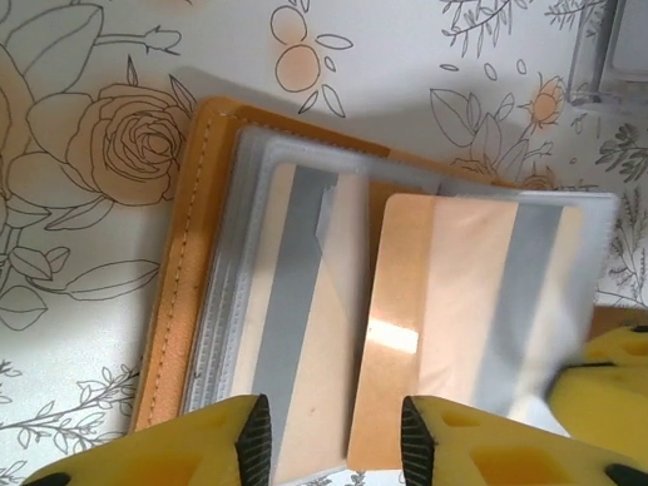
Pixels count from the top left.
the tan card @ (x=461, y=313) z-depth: 13.2 centimeters
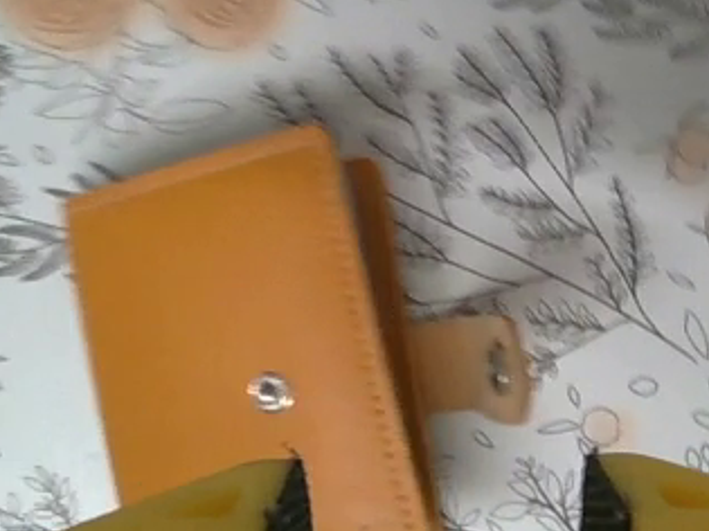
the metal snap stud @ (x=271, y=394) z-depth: 18.8 centimeters
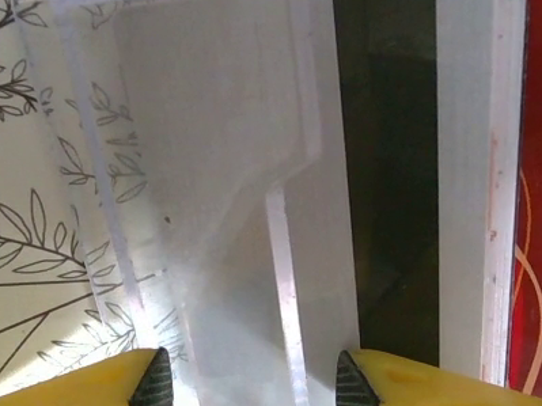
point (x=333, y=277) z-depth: 8.5 centimeters
